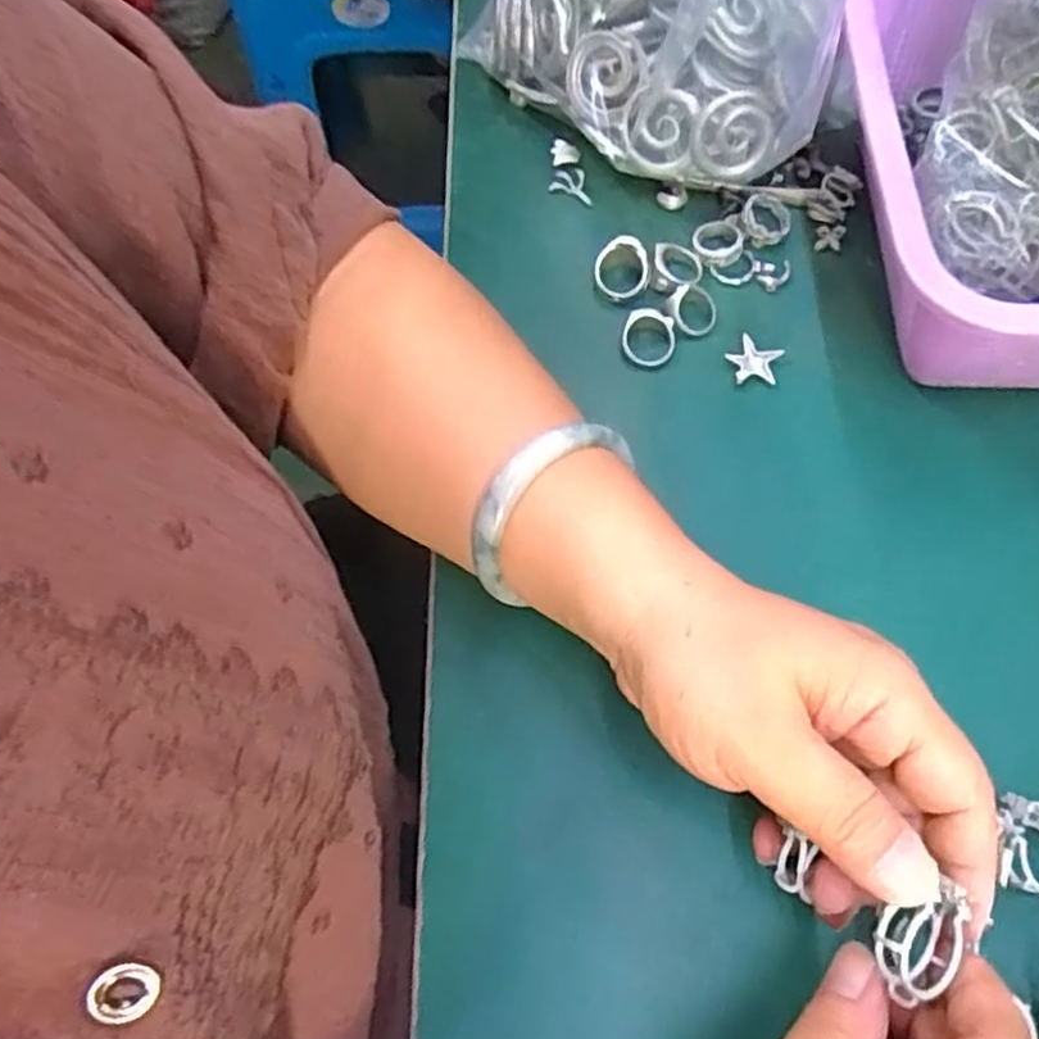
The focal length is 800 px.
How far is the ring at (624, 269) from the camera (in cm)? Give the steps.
Edge pixels: (621, 234), (621, 304)
True size ≈ 3.1 cm
Size in the image = 304 - 234 = 70 px
Depth = focal length · true size / size in the image = 800 · 3.1 / 70 = 35.4 cm
